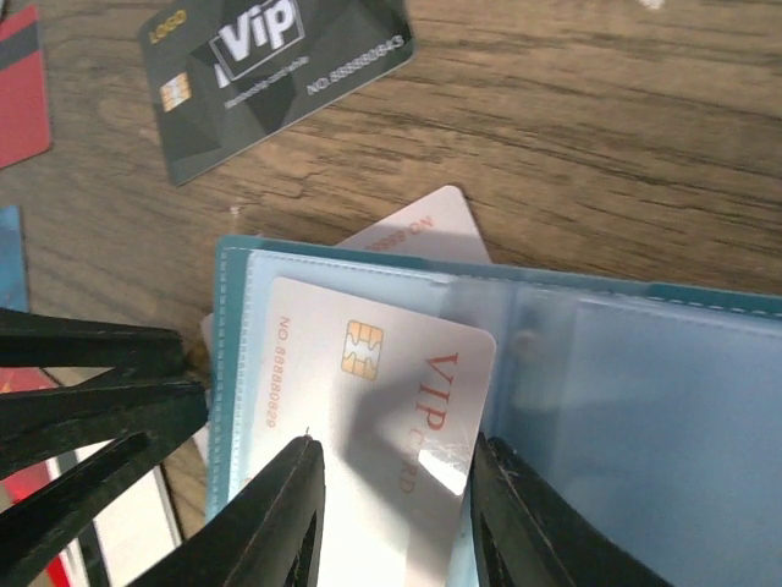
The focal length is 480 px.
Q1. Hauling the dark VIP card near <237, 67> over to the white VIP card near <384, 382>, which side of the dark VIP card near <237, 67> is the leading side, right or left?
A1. right

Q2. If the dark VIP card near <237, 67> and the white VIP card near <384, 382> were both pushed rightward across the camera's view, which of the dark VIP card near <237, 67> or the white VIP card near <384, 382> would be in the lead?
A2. the white VIP card

